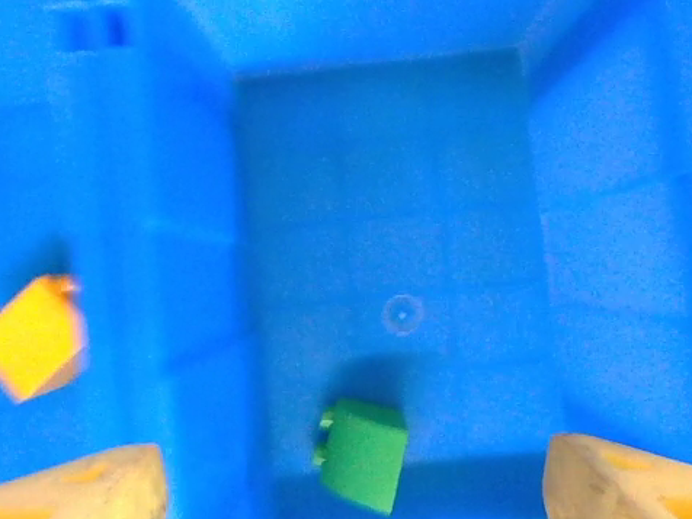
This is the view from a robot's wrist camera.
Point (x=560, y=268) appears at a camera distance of 22.6 centimetres.
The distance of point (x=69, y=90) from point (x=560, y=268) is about 18.3 centimetres.
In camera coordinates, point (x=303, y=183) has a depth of 24.6 centimetres.
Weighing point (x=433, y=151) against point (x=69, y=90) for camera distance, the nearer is point (x=69, y=90).
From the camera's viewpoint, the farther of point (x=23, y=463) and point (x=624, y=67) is point (x=23, y=463).
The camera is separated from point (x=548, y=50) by 21.2 centimetres.
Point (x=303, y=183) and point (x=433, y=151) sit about 5.8 centimetres from each other.
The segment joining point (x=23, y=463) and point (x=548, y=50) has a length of 27.8 centimetres.
